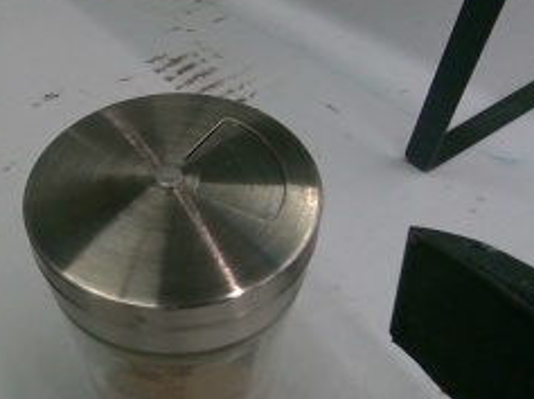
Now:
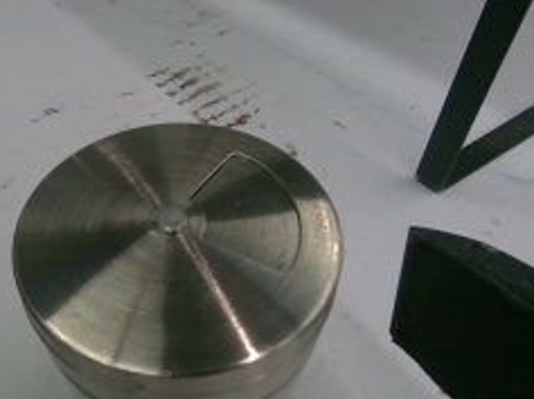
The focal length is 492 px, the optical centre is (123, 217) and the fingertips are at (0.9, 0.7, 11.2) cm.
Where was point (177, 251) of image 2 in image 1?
[173, 203]
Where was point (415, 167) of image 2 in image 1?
[404, 148]
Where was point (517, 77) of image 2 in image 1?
[504, 62]
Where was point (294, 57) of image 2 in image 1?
[289, 43]
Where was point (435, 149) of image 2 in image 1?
[423, 131]
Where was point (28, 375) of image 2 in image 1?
[30, 346]
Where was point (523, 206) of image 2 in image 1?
[507, 184]
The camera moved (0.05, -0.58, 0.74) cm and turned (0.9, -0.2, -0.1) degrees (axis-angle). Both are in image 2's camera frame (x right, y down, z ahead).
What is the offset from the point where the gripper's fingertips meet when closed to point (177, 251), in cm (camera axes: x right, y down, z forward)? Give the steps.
Same point in image 1: (173, 203)
Lens distortion: small
Corrected for the turn = (173, 203) rotated by (-0.9, 0.2, 0.1) degrees = (175, 211)
Shift in y = 211 − 251 = -40 px
Pixels from centre = 211 − 217 = -6 px
Depth = (focal length × move down − pixels from centre × move ahead) / shift = (492 × (-0.58) − (-6) × 0.74) / (-40) = (-285.36 − (-4.44)) / (-40) = -280.92 / (-40) = 7.0 cm
Right of the camera = (x − centre x) × depth / focal length = (177 − 123) × 7.0 / 492 = 0.8 cm
Down from the camera = (y − centre y) × depth / focal length = (251 − 217) × 7.0 / 492 = 0.5 cm
From the fingertips = (right, down, depth) − fingertips = (0.8, 0.5, 7.0) − (0.9, 0.7, 11.2) = (-0.1, -0.2, -4.2) cm
Between the fingers? maybe
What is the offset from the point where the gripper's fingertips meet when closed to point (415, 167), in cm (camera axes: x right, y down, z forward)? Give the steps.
Same point in image 1: (404, 148)
Lens distortion: small
Corrected for the turn = (404, 148) rotated by (-0.9, 0.2, 0.1) degrees = (406, 156)
Shift in y = 156 − 167 = -11 px
Pixels from centre = 156 − 217 = -61 px
Depth = (focal length × move down − pixels from centre × move ahead) / shift = (492 × (-0.58) − (-61) × 0.74) / (-11) = (-285.36 − (-45.14)) / (-11) = -240.22 / (-11) = 21.8 cm
Right of the camera ≈ 13.1 cm
Down from the camera ≈ -2.2 cm
From the fingertips = (right, down, depth) − fingertips = (13.1, -2.2, 21.8) − (0.9, 0.7, 11.2) = (12.2, -2.9, 10.6) cm
Between the fingers? no
